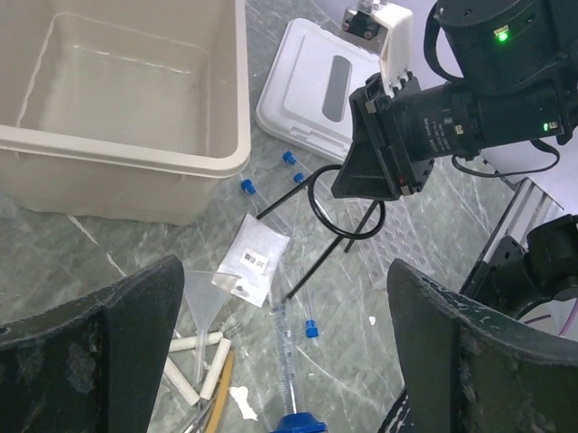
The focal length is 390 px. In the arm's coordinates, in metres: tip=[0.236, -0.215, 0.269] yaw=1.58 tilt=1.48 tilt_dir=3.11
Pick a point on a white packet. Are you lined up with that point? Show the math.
White packet: pixel (256, 250)
Where the gripper would land if lowered vertically: (187, 383)
Gap right in the image: about 0.054 m
Gap up in the image: about 0.149 m
Image right, in the arm's axes = (cos(yaw), sin(yaw)) = (cos(1.58), sin(1.58)) = (-0.009, 1.000)
Image up, in the arm's axes = (-sin(yaw), cos(yaw)) = (-1.000, -0.009)
Move = gap right * image right + gap up * image up = 0.054 * (-0.009, 1.000) + 0.149 * (-1.000, -0.009) = (-0.149, 0.053) m
Target = tip + move = (0.236, -0.215) + (-0.149, 0.053) = (0.087, -0.162) m
Length of the move = sqrt((-0.149)^2 + 0.053^2) = 0.158 m
Lined up (within 0.02 m)? 0.158 >= 0.02, so no
